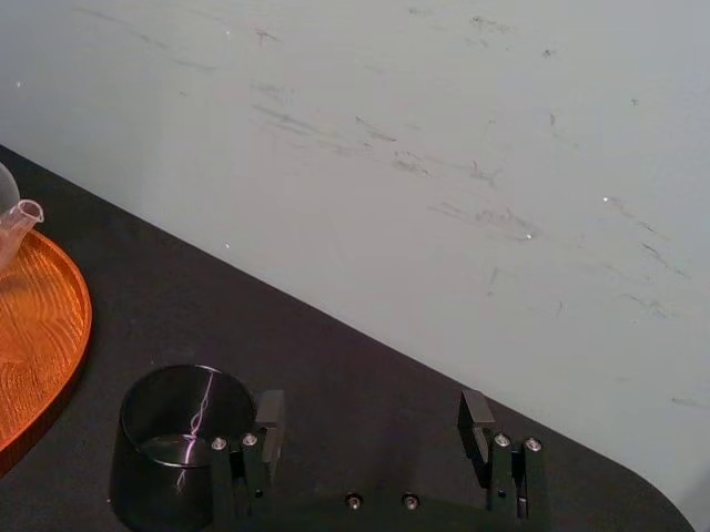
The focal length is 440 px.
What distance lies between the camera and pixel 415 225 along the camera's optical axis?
400mm

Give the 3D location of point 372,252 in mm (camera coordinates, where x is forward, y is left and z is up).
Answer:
(421, -14, 20)

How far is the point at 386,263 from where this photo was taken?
0.42 m

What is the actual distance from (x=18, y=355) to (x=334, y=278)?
0.26m

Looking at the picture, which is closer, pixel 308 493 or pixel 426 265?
pixel 308 493

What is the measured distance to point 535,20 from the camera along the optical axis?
317mm

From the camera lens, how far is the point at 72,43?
0.44m

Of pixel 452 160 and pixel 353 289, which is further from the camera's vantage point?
pixel 353 289

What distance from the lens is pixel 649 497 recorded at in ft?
1.28

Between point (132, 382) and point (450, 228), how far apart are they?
0.28 m

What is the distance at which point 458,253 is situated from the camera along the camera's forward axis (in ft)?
1.30

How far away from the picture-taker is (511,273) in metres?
0.39

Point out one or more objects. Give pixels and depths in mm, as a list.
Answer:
- round orange-brown wooden tray (33,334): 293 mm

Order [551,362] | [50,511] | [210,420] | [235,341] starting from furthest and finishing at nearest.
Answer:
[551,362]
[235,341]
[210,420]
[50,511]

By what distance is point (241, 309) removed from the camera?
40.6cm

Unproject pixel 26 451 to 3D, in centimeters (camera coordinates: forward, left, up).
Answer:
(23.0, 17.6, -9.5)

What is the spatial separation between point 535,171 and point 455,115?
0.08 metres

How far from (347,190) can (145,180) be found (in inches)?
9.04
